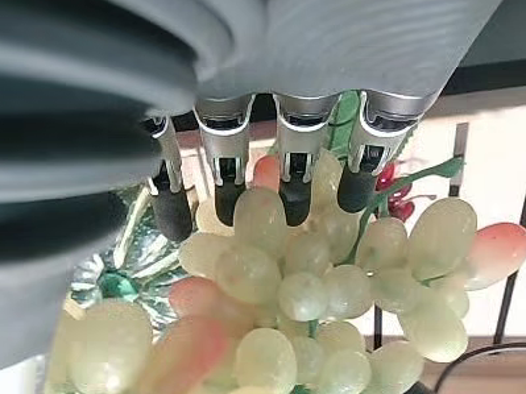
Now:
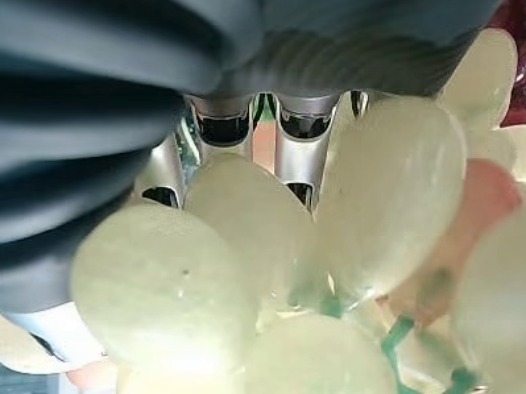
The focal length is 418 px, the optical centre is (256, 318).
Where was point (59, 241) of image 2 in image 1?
moved
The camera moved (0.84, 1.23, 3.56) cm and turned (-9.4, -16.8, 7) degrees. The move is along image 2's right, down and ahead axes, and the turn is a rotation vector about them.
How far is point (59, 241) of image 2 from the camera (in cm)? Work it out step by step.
In image 1: it moved, so can't triangulate
Estimated depth ≈ 6.0 cm
